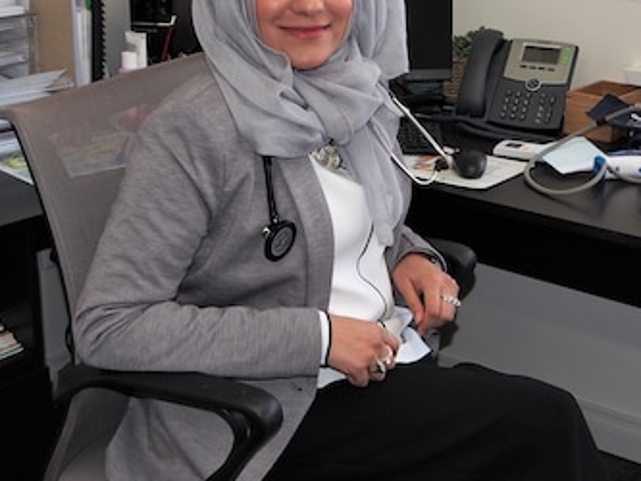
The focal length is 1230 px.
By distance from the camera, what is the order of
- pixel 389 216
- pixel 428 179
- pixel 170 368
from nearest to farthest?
pixel 170 368 < pixel 389 216 < pixel 428 179

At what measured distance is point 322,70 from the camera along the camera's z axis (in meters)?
1.71

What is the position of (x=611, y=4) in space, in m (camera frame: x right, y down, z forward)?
(0.58, -0.47, 2.45)

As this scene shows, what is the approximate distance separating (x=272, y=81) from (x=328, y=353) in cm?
37

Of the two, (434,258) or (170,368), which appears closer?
(170,368)

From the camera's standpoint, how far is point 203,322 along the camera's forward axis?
151 cm

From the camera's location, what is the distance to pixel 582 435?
1.55 m

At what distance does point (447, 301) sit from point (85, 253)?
0.53 m

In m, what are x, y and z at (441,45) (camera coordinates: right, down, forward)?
(0.25, -0.40, 2.51)

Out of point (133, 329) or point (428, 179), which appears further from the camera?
point (428, 179)

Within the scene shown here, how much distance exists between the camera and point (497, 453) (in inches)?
60.6

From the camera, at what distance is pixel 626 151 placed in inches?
87.4

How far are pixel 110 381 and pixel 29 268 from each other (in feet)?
1.64

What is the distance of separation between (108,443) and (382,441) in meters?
0.40

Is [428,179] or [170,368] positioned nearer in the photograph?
[170,368]

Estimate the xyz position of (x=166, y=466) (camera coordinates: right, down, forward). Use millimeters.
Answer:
(-194, 287, 1554)

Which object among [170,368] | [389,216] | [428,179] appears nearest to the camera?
[170,368]

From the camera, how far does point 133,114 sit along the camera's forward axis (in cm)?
173

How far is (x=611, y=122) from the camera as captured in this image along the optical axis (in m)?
2.26

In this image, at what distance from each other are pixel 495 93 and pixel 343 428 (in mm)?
1067

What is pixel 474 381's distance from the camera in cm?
161

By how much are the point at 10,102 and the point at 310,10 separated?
0.71 metres

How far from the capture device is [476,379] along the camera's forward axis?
1.62 metres
